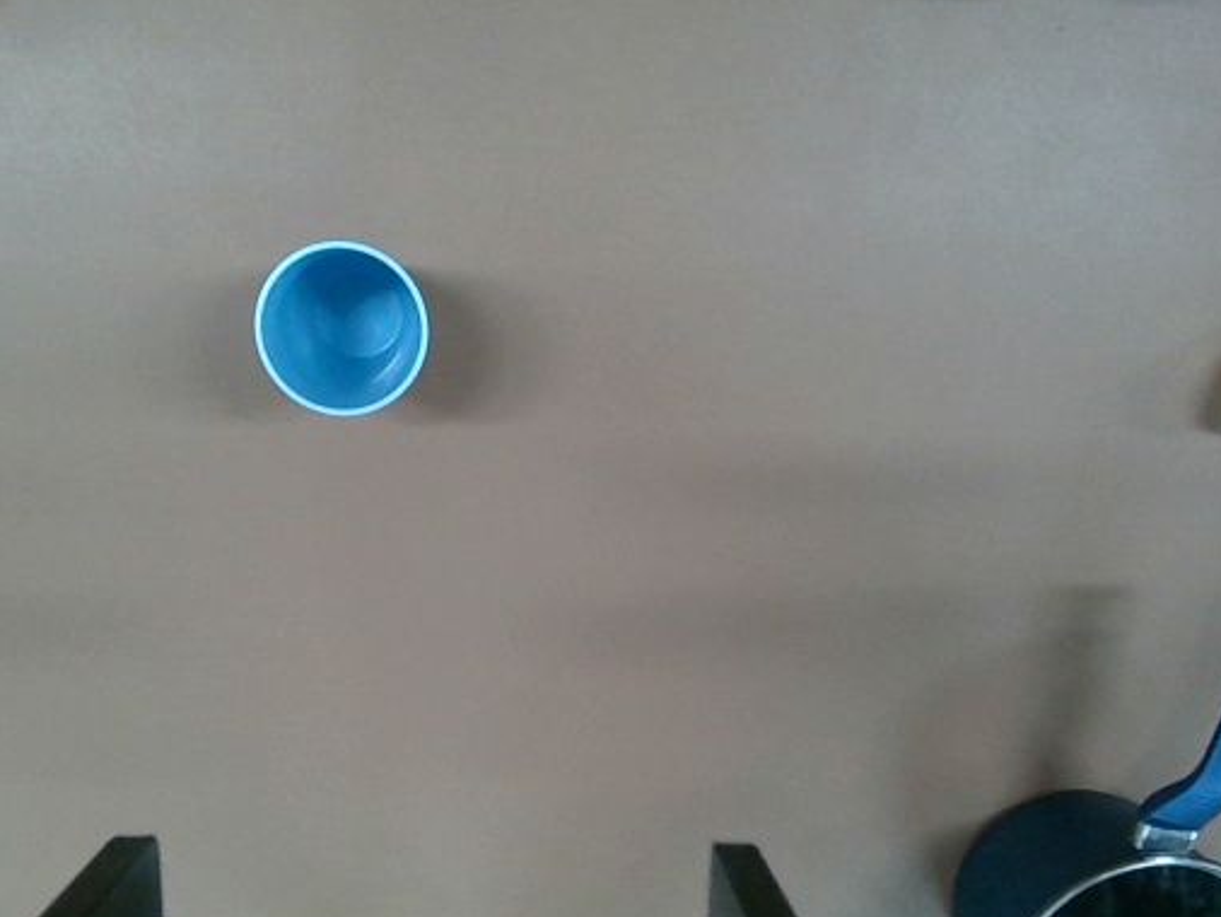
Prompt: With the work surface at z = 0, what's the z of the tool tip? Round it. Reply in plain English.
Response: I'd estimate 40cm.

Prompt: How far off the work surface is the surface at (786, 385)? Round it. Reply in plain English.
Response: It's 0cm up.

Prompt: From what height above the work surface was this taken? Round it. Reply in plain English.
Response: The camera is at 54cm.

